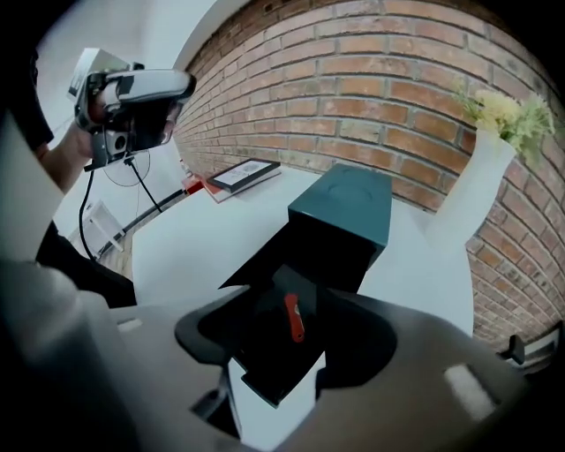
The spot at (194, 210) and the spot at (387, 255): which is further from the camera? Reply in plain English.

Seen from the camera, of the spot at (194, 210) and the spot at (387, 255) the further one is the spot at (194, 210).

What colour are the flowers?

The flowers are pale yellow.

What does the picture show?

A gripper is over a white table that holds a dark teal box, a small red-handled item and a white vase, beside a brick wall.

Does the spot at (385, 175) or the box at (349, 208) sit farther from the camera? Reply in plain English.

Out of the spot at (385, 175) and the box at (349, 208), the one further from the camera is the spot at (385, 175).

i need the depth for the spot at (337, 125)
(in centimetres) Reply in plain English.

The camera's distance to the spot at (337, 125) comes out to 31.5 centimeters.

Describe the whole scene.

A wide-angle wrist view looks across a white table beside a brick wall, with black gripper fingers around a small red object in the foreground. A dark teal box and a white vase of flowers stand on the table, and flat items lie near its far edge. On the left, a person's hand holds another device with a black cable.

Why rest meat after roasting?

Resting lets the juices settle so the meat stays moist when it is cut.

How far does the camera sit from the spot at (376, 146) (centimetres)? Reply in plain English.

The depth of the spot at (376, 146) is 28.1 centimeters.

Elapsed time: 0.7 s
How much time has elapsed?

0.7 seconds have elapsed.

